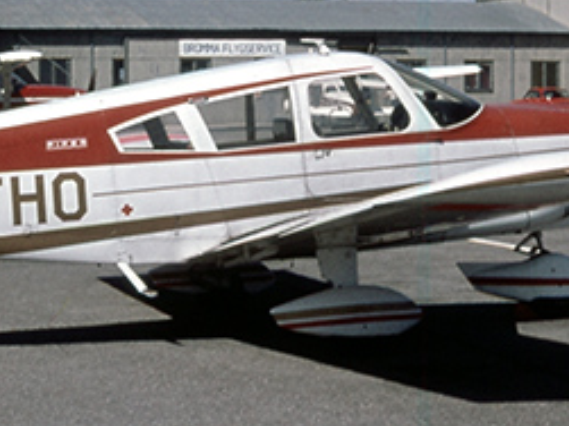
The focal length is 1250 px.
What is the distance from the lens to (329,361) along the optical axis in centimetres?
827

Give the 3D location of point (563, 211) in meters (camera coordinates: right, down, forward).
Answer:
(1.97, -0.01, 9.14)

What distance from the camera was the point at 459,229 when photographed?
882cm

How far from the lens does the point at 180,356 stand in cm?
829

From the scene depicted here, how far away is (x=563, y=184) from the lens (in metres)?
7.28

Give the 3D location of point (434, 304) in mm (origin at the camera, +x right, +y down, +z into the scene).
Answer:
(1198, 739, 10320)

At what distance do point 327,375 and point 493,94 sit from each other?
53.1 m

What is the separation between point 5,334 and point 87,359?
1.04 m

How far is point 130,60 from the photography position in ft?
168

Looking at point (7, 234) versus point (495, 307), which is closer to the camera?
point (7, 234)

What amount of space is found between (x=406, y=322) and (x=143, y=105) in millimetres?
2293

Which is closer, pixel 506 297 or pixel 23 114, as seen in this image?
pixel 23 114

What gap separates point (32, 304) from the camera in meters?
10.1

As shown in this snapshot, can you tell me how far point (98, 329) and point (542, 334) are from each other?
3.21 metres

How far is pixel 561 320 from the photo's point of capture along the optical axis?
973 centimetres

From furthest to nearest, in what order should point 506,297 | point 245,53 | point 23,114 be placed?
point 245,53
point 506,297
point 23,114

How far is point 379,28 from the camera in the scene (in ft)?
185

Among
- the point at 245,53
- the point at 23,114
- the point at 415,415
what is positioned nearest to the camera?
the point at 415,415

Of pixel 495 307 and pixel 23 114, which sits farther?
pixel 495 307

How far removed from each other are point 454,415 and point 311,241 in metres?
1.91

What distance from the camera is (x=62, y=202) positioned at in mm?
8165

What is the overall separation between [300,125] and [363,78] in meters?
0.58

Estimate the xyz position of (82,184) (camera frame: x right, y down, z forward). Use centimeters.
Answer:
(-134, -19, 821)
